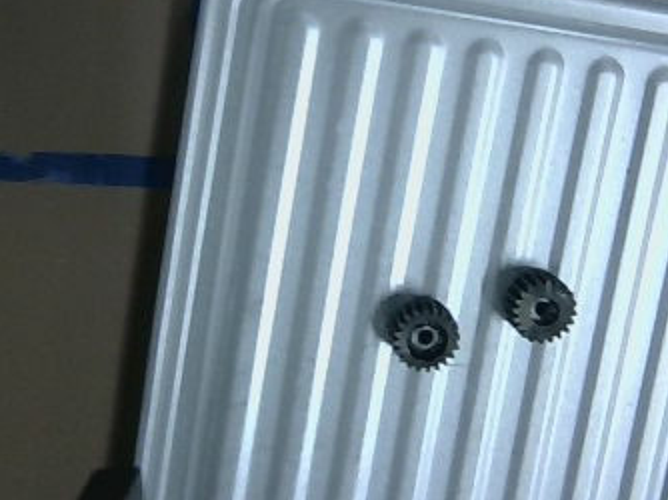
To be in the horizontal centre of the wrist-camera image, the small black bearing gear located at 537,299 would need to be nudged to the left.
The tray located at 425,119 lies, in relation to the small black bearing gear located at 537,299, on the left side of it in the image.
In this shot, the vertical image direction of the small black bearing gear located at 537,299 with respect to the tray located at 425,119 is down.
